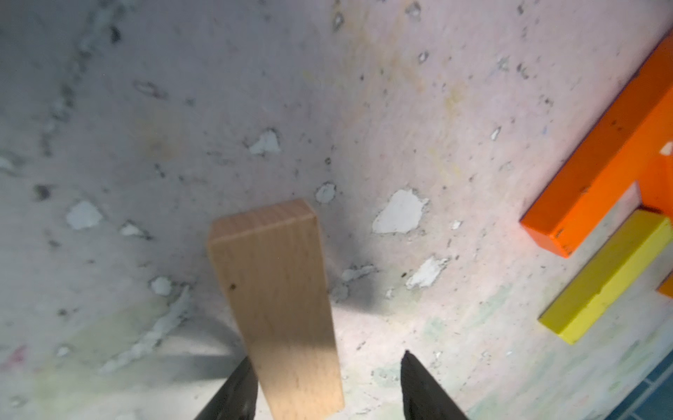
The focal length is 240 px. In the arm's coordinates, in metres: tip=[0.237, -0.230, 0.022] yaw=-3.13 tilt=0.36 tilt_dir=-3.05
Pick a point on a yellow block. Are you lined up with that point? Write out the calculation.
Yellow block: at (587, 291)
Spot straight below the gripper: (322, 341)
Gap right in the image ≈ 0.174 m
Gap up in the image ≈ -0.014 m (as if seen from straight overhead; perspective puts the point's pixel above the landing spot)
Image right, in the arm's axes = (cos(yaw), sin(yaw)) = (cos(-3.13), sin(-3.13)) = (-1.000, -0.012)
Image up, in the arm's axes = (-sin(yaw), cos(yaw)) = (0.012, -1.000)
Move = gap right × image right + gap up × image up = 0.174 × (-1.000, -0.012) + (-0.014) × (0.012, -1.000) = (-0.174, 0.012) m
Goal = tip + move = (0.237, -0.230) + (-0.174, 0.012) = (0.063, -0.218) m
Length of the move = √((-0.174)² + 0.012²) = 0.174 m
Lined up (within 0.02 m)? 0.174 ≥ 0.02, so no
